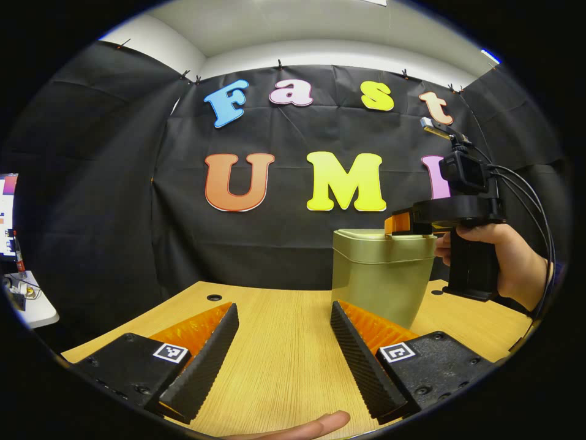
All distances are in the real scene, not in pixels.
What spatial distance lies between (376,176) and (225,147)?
2.271ft

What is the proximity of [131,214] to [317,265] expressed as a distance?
0.806m

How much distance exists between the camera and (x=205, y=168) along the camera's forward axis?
30.47 inches

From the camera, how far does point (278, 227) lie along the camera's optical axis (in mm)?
778

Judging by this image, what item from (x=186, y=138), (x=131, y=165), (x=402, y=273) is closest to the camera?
(x=402, y=273)

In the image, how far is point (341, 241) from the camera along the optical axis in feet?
1.249

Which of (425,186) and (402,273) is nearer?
(402,273)

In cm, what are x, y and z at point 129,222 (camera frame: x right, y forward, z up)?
(-64.9, 57.8, -0.2)

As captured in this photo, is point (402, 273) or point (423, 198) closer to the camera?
point (402, 273)

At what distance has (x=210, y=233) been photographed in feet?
2.456

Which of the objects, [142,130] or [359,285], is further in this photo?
[142,130]

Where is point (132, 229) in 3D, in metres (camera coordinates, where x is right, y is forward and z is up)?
(-0.644, 0.593, -0.036)

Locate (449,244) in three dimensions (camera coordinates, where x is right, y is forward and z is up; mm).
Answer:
(223, 210, -36)

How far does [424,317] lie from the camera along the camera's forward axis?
0.404 metres

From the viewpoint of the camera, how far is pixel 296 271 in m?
0.766

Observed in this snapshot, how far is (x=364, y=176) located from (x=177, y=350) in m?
0.874

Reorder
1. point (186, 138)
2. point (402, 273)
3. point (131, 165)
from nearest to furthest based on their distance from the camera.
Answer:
1. point (402, 273)
2. point (131, 165)
3. point (186, 138)

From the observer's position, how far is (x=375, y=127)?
798 mm

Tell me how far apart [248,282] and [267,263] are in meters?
0.124

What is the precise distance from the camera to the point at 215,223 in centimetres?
75.5

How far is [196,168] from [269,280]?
2.098 feet

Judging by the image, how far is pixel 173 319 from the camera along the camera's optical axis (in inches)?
15.00

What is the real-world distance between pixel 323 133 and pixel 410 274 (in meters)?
0.774
